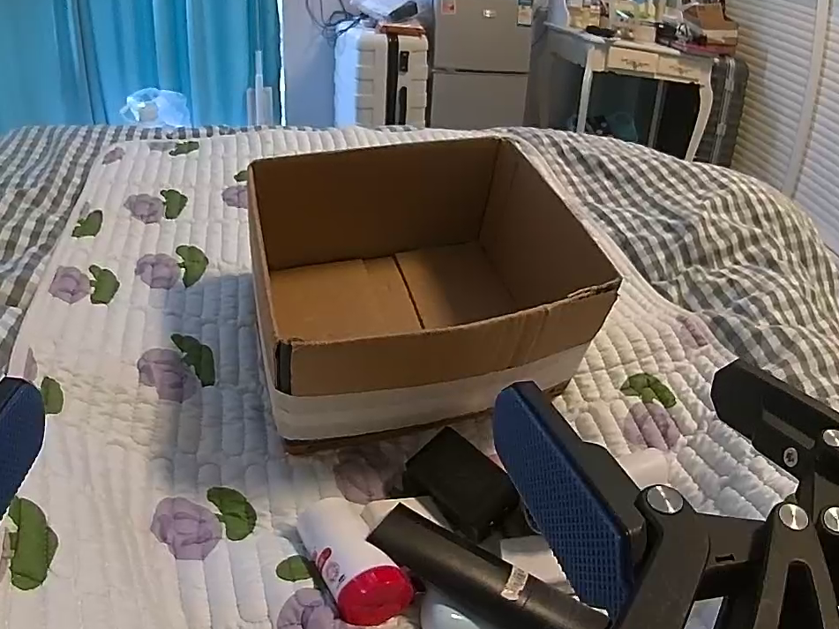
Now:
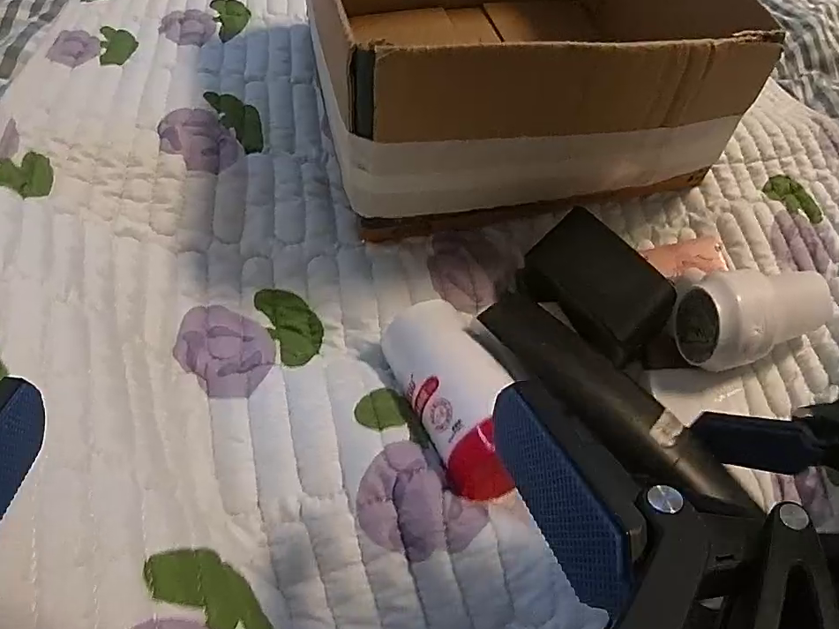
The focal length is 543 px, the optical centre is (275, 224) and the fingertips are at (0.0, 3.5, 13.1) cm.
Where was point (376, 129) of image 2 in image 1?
[293, 389]
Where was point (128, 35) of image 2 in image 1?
[111, 275]
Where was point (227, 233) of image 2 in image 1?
[187, 446]
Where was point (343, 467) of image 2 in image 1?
[268, 604]
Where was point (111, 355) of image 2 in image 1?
[114, 529]
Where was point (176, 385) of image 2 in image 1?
[154, 550]
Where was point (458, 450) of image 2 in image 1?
[342, 593]
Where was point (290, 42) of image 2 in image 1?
[238, 290]
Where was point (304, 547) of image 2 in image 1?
out of view
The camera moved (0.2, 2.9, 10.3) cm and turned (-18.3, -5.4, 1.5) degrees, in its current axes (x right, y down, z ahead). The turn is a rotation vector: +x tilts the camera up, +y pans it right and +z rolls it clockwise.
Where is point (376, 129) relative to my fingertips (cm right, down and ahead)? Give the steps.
Match in image 1: (293, 389)
Lens distortion: too large to triangulate
Estimated depth ≈ 18.5 cm
Right of the camera = (x − centre x) × depth ÷ focal length = (376 − 275) × 18.5 ÷ 543 = 3.4 cm
Down from the camera = (y − centre y) × depth ÷ focal length = (129 − 224) × 18.5 ÷ 543 = -3.2 cm
Offset = (right, down, depth) − fingertips = (3.4, -3.2, 18.5) − (0.0, 3.5, 13.1) = (3.4, -6.7, 5.4) cm
Between the fingers? no
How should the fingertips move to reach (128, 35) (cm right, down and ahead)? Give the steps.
Match in image 1: (111, 275)
Lens distortion: too large to triangulate
Estimated depth ≈ 32.3 cm
Right of the camera ≈ -9.4 cm
Down from the camera ≈ -12.1 cm
Offset = (right, down, depth) − fingertips = (-9.4, -12.1, 32.3) − (0.0, 3.5, 13.1) = (-9.4, -15.6, 19.2) cm
Between the fingers? no
